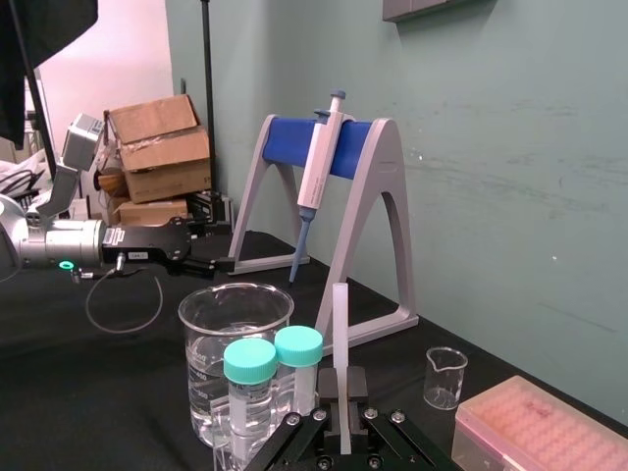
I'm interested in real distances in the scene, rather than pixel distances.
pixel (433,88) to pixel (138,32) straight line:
2.158 m
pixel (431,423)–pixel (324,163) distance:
0.305 m
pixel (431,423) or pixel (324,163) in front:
pixel (431,423)
